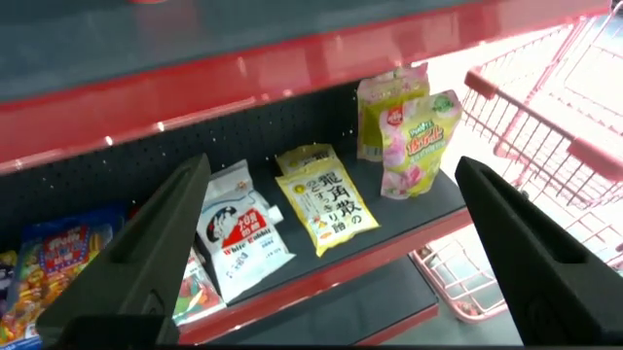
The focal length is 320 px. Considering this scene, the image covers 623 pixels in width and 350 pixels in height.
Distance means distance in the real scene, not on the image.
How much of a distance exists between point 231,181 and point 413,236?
362mm

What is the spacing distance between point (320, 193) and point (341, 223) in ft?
0.239

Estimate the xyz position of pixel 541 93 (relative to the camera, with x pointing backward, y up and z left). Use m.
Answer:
(-0.795, 0.222, -0.578)

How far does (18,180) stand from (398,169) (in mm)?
649

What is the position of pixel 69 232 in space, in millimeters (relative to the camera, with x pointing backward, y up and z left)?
(-573, -90, 430)

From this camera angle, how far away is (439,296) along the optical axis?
91.4cm

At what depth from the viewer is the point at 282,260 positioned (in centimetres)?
55.7

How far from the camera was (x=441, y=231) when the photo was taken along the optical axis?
0.630 metres

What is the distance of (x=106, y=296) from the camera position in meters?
0.068

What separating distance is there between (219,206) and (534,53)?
29.85 inches

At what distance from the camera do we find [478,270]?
105.1cm

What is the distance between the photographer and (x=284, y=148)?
72.5 centimetres

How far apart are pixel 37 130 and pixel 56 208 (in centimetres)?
48.3

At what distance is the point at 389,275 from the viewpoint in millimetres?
950

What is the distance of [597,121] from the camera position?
0.724 m

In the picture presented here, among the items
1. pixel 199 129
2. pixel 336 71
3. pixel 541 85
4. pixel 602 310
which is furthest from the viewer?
pixel 541 85

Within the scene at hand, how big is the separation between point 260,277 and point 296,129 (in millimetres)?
323

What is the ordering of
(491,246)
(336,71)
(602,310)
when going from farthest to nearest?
(336,71), (491,246), (602,310)

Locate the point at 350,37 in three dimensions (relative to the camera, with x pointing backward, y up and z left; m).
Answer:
(-0.253, 0.115, -0.032)

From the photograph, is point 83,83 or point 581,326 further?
point 83,83

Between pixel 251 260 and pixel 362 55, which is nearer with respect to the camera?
pixel 362 55

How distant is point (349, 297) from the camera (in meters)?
0.909

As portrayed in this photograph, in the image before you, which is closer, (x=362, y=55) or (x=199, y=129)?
(x=362, y=55)
